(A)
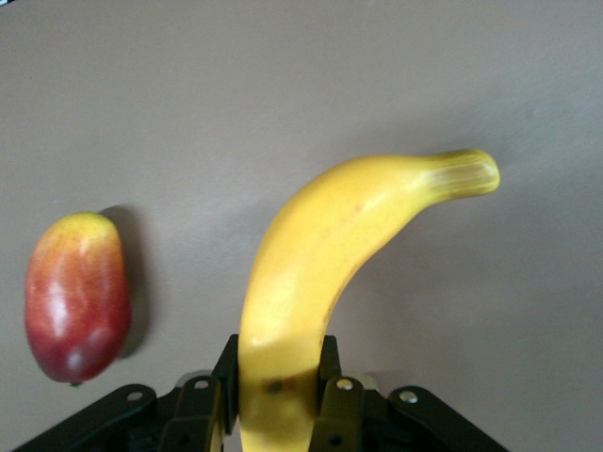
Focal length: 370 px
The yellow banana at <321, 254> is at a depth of 12.2 cm.
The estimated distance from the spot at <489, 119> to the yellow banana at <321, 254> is 18.2 cm.
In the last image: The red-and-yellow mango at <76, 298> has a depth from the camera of 23.2 cm.
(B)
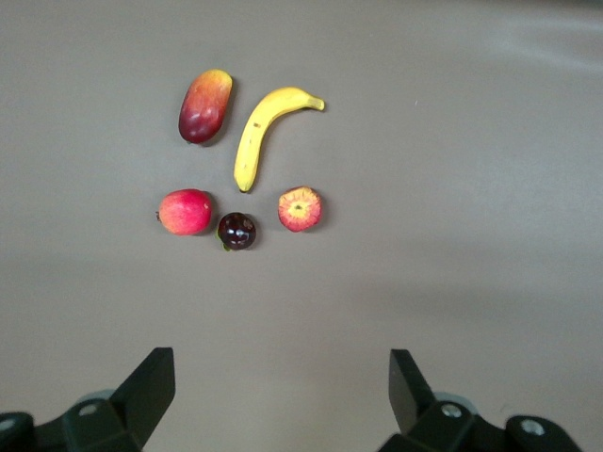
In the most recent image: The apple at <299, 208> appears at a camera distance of 54.0 cm.
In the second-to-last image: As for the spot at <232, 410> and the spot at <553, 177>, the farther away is the spot at <553, 177>.
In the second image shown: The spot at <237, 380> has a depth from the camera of 63.4 cm.
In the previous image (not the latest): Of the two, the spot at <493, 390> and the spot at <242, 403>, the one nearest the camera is the spot at <242, 403>.
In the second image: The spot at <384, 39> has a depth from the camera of 57.6 cm.
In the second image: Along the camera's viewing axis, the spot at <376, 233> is 59.9 cm out.
